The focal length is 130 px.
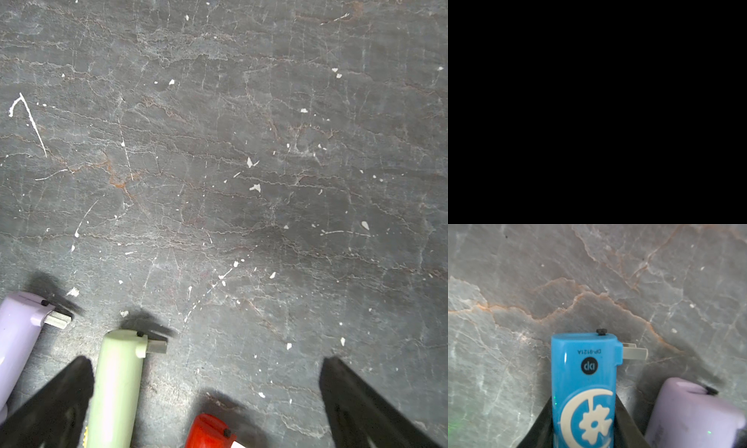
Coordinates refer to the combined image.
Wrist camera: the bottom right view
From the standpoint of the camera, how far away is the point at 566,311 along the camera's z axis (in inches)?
3.27

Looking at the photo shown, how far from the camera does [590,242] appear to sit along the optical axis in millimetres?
76

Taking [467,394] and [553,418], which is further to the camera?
[467,394]

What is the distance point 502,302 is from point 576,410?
75 mm

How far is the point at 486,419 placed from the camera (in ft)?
0.305

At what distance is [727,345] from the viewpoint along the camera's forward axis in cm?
10.3

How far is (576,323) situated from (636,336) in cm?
4.3

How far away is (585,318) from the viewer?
0.086m

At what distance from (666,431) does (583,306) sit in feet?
0.285

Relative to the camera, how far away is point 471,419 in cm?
9.1

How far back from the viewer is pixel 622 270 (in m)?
0.082

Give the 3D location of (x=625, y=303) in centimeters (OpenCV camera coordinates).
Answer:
(1.8, -2.0, 8.7)

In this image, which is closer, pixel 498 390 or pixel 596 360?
pixel 596 360

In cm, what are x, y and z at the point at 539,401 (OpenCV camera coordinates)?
(-4.4, 4.6, 9.5)

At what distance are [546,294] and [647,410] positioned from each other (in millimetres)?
109

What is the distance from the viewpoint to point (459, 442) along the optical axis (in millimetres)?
94
